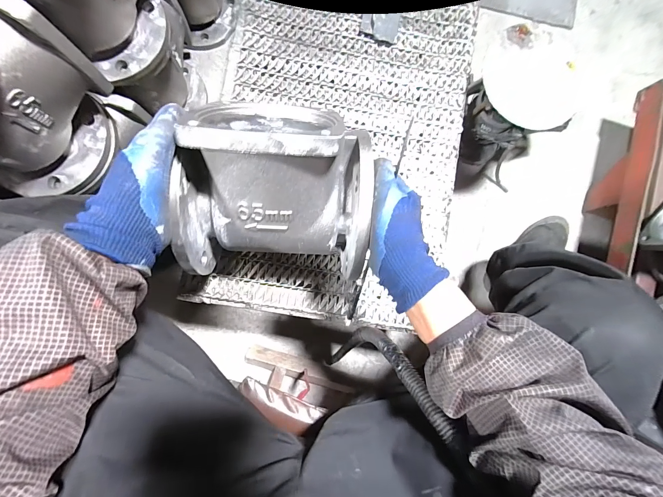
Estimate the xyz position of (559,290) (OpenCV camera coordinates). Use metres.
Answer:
(0.226, 0.042, 0.305)

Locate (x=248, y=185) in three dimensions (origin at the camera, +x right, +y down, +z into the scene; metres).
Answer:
(-0.077, -0.059, 0.286)

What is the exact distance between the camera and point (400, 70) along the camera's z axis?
504mm

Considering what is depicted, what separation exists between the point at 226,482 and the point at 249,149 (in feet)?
1.015

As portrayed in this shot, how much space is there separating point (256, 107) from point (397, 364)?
1.117 ft

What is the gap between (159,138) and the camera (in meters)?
0.257

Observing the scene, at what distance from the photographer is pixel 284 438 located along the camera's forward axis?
341 mm

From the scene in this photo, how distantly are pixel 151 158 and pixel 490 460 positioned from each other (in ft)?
1.186

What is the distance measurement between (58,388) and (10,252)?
0.094 metres

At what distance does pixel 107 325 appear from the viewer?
223 millimetres

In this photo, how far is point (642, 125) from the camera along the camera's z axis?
1.972 feet

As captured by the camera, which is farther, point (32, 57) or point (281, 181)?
point (32, 57)

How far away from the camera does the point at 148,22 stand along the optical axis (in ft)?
1.514

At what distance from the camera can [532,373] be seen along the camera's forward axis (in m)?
0.234

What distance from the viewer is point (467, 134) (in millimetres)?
592

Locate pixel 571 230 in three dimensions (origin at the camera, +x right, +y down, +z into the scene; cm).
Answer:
(57.2, -4.3, 73.0)

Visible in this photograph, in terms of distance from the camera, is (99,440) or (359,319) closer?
(99,440)

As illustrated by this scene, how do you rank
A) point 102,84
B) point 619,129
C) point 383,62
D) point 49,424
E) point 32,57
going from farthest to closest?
point 619,129 → point 383,62 → point 102,84 → point 32,57 → point 49,424

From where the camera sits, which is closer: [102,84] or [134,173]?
[134,173]

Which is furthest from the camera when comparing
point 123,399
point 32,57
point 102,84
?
point 102,84

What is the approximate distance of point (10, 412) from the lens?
0.598 ft

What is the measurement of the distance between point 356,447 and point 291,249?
0.751 ft

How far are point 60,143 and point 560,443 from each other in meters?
0.620
